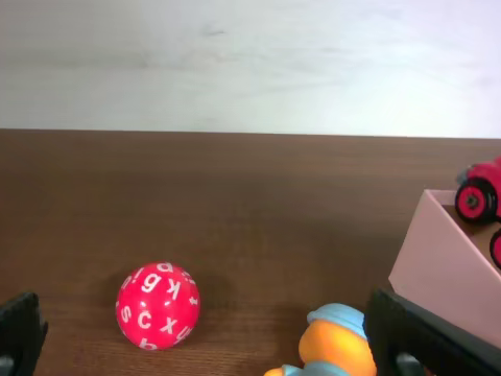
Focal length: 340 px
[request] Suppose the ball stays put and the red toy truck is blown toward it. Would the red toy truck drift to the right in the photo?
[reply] no
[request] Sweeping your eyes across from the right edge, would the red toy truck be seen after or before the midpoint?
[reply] before
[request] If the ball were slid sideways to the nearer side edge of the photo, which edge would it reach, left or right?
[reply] left
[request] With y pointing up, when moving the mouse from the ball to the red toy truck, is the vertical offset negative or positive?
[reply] positive
